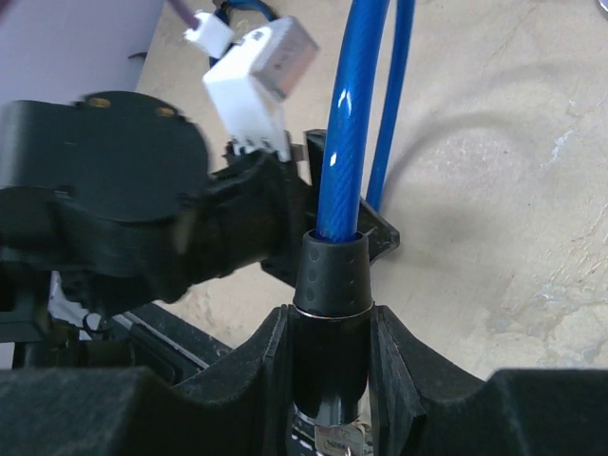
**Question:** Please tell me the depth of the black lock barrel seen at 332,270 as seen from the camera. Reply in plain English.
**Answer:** The black lock barrel seen at 332,270 sits 11.6 centimeters from the camera.

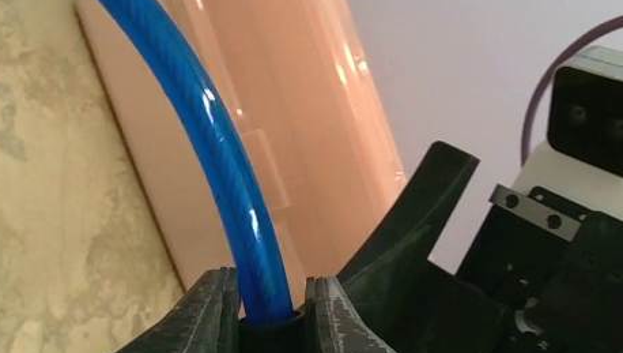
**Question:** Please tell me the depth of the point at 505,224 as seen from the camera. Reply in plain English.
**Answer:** The point at 505,224 sits 25.4 centimeters from the camera.

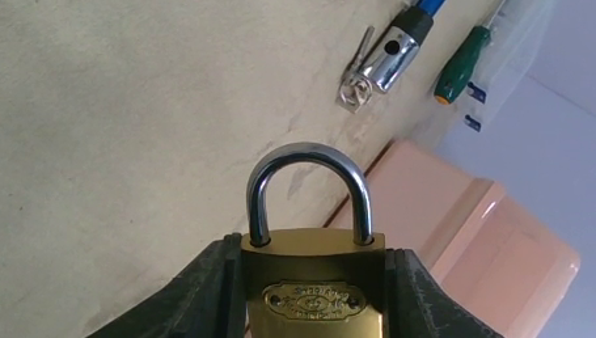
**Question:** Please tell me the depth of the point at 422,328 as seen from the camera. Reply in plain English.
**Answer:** The point at 422,328 sits 8.7 centimeters from the camera.

